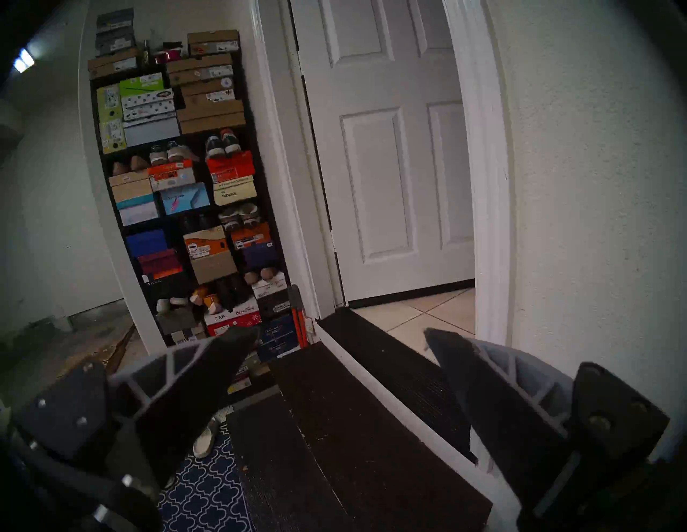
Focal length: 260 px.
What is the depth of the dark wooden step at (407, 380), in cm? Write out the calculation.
Actual span ≈ 14.8 cm
Opposite edges: (394, 395), (426, 359)
Apparent span = √((426 − 394)² + (395 − 359)²) = 48 px
Depth = focal length × actual span ÷ apparent span = 260 × 14.8 ÷ 48 = 80.2 cm
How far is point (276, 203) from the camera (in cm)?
124.6
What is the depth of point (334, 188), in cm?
105.1
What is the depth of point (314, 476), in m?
0.79
